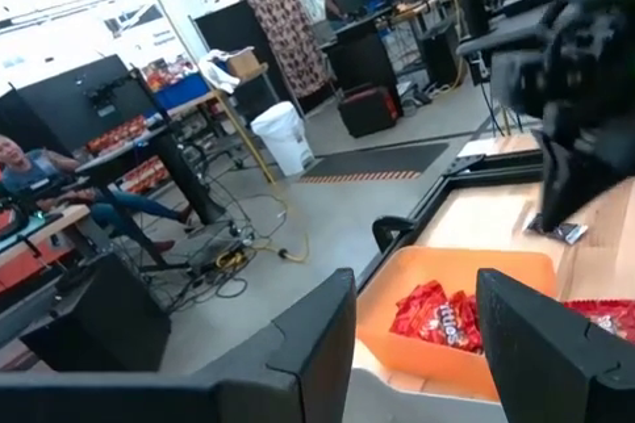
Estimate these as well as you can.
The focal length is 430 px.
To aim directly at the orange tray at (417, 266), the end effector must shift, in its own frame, down.
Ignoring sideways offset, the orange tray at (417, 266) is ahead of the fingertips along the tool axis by 35.2 centimetres.
